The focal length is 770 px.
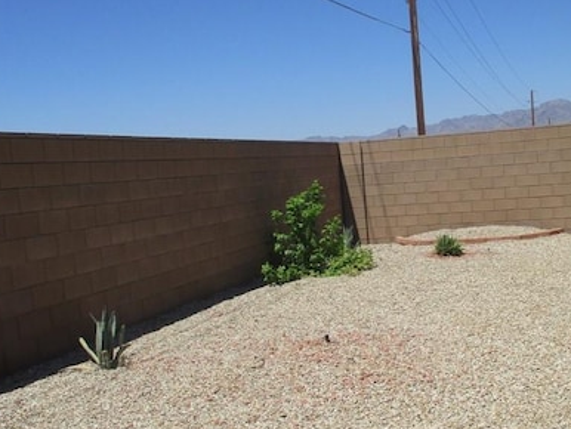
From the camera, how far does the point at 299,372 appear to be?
655 cm

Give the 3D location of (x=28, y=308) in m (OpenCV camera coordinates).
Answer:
(-2.42, 0.89, 7.56)

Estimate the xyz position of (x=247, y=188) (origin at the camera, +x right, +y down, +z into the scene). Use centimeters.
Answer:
(-58, -40, 1228)

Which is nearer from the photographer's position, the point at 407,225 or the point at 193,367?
the point at 193,367

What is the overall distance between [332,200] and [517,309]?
8.16 meters

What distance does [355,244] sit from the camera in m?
15.7

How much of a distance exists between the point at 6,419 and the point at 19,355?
4.74 feet

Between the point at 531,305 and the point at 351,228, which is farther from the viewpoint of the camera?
the point at 351,228

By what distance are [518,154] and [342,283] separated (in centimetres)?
620

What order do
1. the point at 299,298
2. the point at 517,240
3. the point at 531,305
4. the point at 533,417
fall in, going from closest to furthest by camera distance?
the point at 533,417 < the point at 531,305 < the point at 299,298 < the point at 517,240

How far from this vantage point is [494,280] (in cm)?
1028

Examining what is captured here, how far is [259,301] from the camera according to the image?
10.3 meters

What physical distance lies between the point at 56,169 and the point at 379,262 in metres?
6.59

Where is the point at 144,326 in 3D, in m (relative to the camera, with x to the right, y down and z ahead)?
(-1.63, 1.30, 9.13)

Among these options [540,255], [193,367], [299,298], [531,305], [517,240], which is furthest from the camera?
[517,240]

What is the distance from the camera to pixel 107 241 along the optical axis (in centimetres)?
883

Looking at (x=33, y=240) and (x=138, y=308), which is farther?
(x=138, y=308)

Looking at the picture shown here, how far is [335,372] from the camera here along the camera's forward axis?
643 centimetres

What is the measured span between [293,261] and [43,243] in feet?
17.0

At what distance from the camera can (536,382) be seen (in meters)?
5.64

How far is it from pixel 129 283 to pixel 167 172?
172 centimetres

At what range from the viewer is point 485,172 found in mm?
15727

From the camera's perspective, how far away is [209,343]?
791 cm
